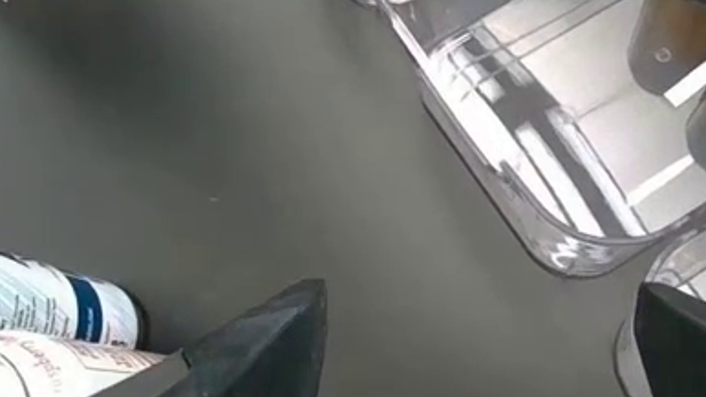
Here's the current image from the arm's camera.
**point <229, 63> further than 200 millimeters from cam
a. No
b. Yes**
b. Yes

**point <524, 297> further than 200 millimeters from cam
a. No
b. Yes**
b. Yes

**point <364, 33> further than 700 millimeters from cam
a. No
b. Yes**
a. No

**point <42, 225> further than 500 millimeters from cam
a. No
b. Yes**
a. No

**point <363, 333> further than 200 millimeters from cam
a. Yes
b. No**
a. Yes

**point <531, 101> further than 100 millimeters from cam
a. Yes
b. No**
a. Yes

